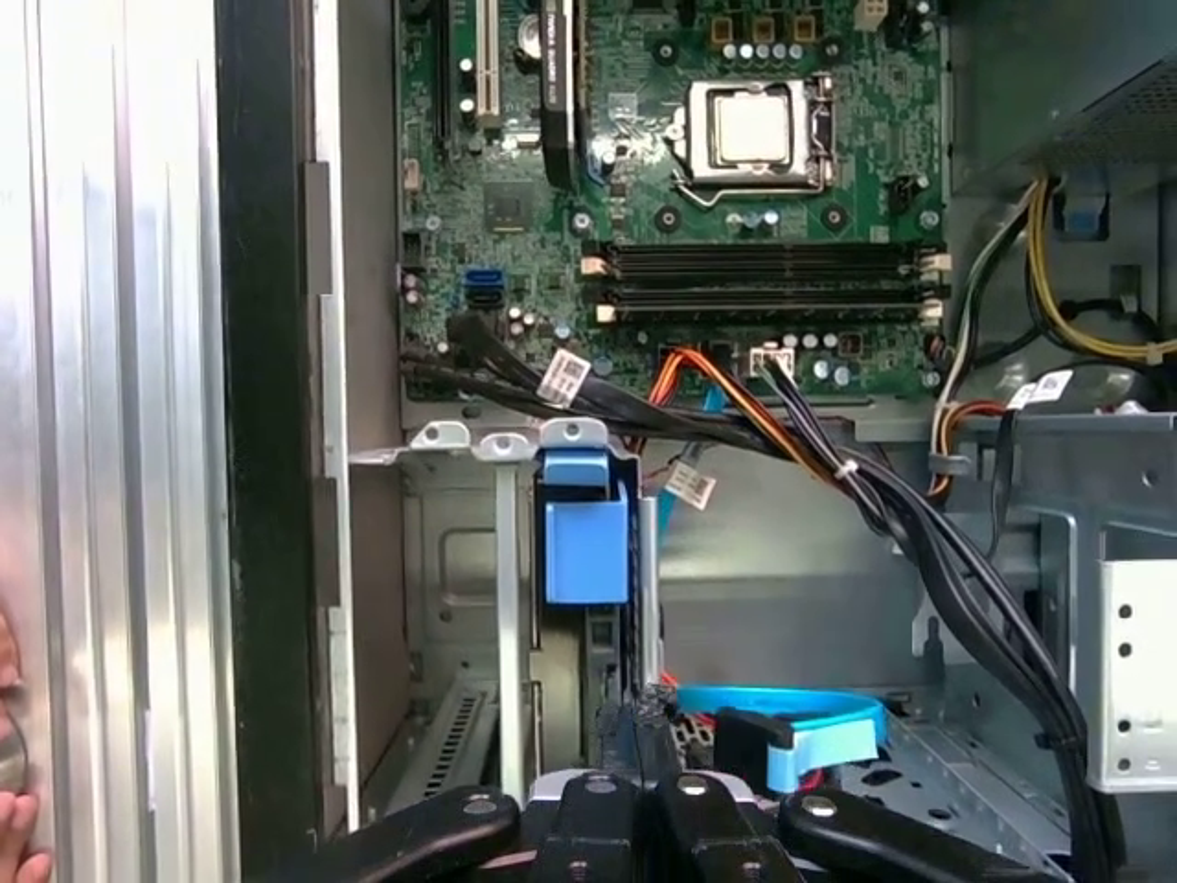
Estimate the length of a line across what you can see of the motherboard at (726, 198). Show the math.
Real size ≈ 24.4 cm
Edge pixels: (401, 198), (942, 198)
Size in the image = 942 - 401 = 541 px
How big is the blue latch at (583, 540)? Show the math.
Real size ≈ 4.0 cm
Edge pixels: (583, 449), (583, 604)
Size in the image = 604 - 449 = 155 px
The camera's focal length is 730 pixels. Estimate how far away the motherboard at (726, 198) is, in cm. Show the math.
Depth = focal length × real size / size in the image = 730 × 24.4 / 541 = 32.9 cm
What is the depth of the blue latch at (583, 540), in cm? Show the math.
Depth = focal length × real size / size in the image = 730 × 4.0 / 155 = 18.8 cm
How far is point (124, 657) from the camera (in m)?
0.346
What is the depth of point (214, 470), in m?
0.344
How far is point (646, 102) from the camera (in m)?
0.325
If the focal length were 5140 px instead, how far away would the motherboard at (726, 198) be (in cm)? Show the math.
Depth = focal length × real size / size in the image = 5140 × 24.4 / 541 = 231.8 cm
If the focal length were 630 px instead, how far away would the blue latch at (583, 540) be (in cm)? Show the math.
Depth = focal length × real size / size in the image = 630 × 4.0 / 155 = 16.3 cm
